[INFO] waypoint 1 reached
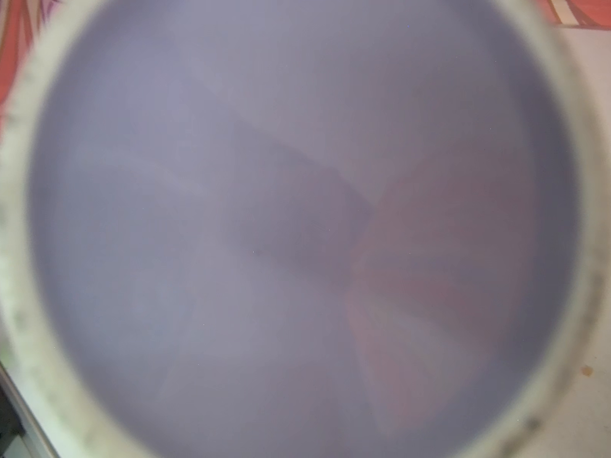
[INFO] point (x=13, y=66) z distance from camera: 40.5 cm
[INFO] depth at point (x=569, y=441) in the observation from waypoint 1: 21.2 cm
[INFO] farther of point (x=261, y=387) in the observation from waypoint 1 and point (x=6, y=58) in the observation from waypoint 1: point (x=6, y=58) in the observation from waypoint 1
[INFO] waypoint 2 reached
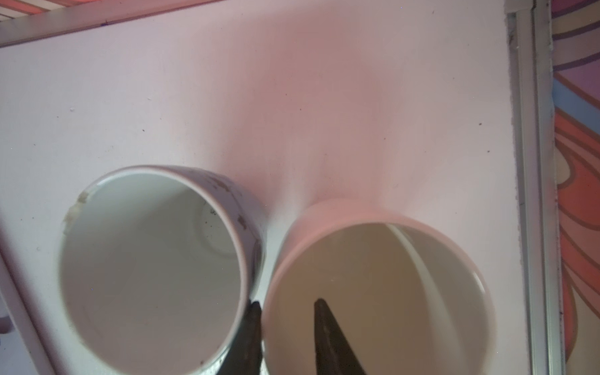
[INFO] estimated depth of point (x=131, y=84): 18.3 cm
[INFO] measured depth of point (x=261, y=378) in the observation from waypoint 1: 8.2 cm
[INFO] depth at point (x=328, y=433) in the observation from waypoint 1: 8.0 cm
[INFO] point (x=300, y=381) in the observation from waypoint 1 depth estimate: 8.3 cm
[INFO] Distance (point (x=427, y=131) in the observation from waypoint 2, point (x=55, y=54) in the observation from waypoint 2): 32.3 cm
